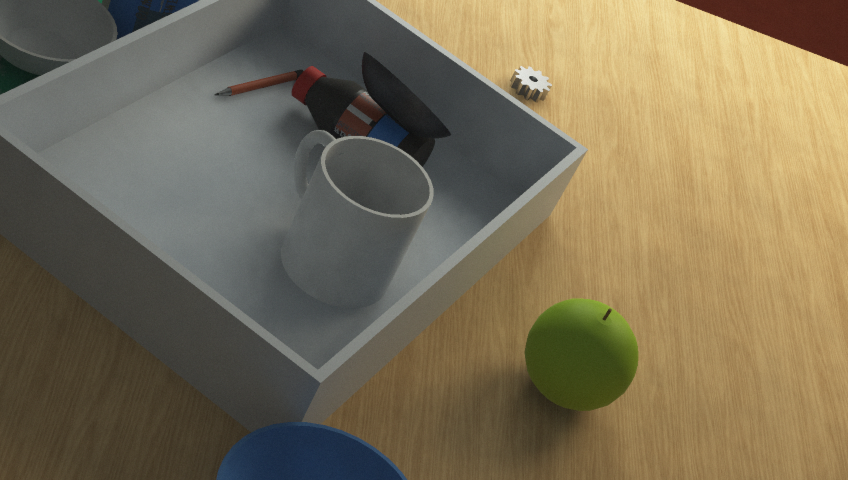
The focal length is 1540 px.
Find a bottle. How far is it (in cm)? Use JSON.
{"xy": [354, 113], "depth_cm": 122.5}
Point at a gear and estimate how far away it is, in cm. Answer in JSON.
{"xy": [530, 84], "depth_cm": 142.1}
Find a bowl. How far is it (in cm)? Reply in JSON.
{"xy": [400, 101], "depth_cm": 116.0}
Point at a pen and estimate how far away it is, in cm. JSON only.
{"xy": [261, 83], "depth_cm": 126.9}
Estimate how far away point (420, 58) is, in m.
1.295
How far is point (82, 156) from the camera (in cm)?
113.1
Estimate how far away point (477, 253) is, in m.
1.128
